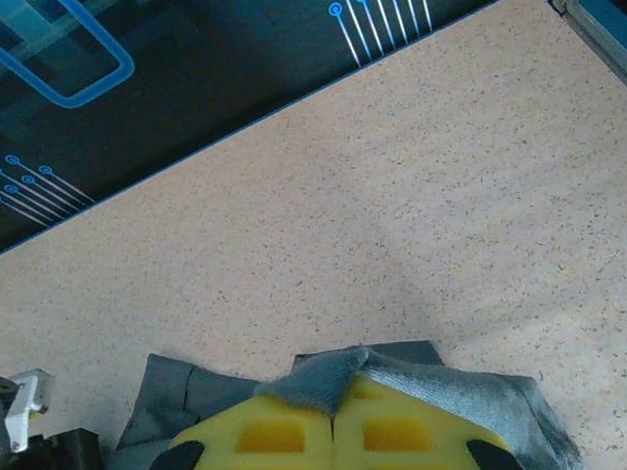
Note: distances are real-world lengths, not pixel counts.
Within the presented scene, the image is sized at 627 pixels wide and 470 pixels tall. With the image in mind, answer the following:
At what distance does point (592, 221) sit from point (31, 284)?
78.4cm

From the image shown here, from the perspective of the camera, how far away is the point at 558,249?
381mm

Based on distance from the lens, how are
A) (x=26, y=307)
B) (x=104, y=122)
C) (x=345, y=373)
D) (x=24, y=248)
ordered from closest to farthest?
(x=345, y=373)
(x=104, y=122)
(x=26, y=307)
(x=24, y=248)

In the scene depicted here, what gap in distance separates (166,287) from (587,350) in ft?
1.57

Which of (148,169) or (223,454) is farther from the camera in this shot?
(148,169)

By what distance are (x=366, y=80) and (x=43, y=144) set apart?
1.572 feet

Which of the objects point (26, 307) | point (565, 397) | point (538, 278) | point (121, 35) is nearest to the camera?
point (565, 397)

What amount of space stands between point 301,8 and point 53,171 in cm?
45.8

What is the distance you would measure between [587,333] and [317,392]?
0.35m

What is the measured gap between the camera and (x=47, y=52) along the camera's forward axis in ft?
1.73

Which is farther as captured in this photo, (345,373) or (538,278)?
(538,278)

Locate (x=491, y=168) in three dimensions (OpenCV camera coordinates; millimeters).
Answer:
(190, -71, 446)

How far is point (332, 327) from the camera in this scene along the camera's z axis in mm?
441

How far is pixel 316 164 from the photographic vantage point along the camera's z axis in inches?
21.77

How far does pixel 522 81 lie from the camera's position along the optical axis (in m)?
0.48

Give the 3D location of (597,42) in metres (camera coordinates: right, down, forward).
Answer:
(0.331, -0.225, 0.480)

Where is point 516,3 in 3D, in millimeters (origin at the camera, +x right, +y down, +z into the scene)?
(261, -298, 534)

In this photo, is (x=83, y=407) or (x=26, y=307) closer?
(x=83, y=407)

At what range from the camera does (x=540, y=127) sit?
0.44 meters

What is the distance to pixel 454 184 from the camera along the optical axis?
456mm

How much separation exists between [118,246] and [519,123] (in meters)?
0.57

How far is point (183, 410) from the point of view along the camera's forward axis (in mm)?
463

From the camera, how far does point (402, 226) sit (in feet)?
1.51
